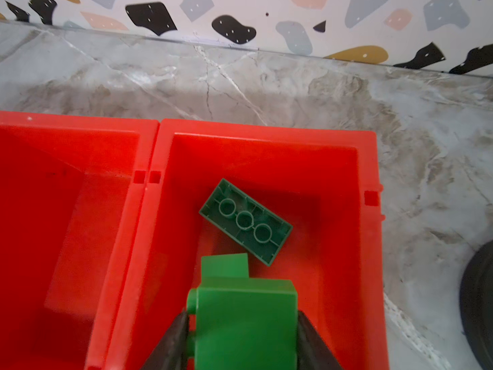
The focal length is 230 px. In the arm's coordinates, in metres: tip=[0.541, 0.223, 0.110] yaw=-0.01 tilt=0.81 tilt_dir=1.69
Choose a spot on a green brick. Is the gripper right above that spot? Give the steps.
Green brick: pixel (244, 345)
Where the gripper would land: (238, 323)
Gap right in the picture ~ 0.003 m
Gap up in the picture ~ -0.006 m
Picture right, in the arm's axes = (cos(yaw), sin(yaw)) = (cos(-0.01), sin(-0.01)) = (1.000, -0.010)
Picture up, in the arm's axes = (-sin(yaw), cos(yaw)) = (0.010, 1.000)
Move = gap right * picture right + gap up * picture up = 0.003 * (1.000, -0.010) + (-0.006) * (0.010, 1.000) = (0.003, -0.006) m
Target = tip + move = (0.541, 0.223) + (0.003, -0.006) = (0.544, 0.217) m
Distance to move = sqrt(0.003**2 + (-0.006)**2) = 0.007 m
Lined up (within 0.02 m)? 0.007 < 0.02, so yes
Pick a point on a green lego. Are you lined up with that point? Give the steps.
Green lego: pixel (251, 224)
Where the gripper would land: (238, 323)
Gap right in the picture ~ 0.002 m
Gap up in the picture ~ 0.050 m
Picture right, in the arm's axes = (cos(yaw), sin(yaw)) = (cos(-0.01), sin(-0.01)) = (1.000, -0.010)
Picture up, in the arm's axes = (-sin(yaw), cos(yaw)) = (0.010, 1.000)
Move = gap right * picture right + gap up * picture up = 0.002 * (1.000, -0.010) + 0.050 * (0.010, 1.000) = (0.003, 0.050) m
Target = tip + move = (0.541, 0.223) + (0.003, 0.050) = (0.544, 0.273) m
Distance to move = sqrt(0.003**2 + 0.050**2) = 0.050 m
Lined up (within 0.02 m)? 0.050 >= 0.02, so no
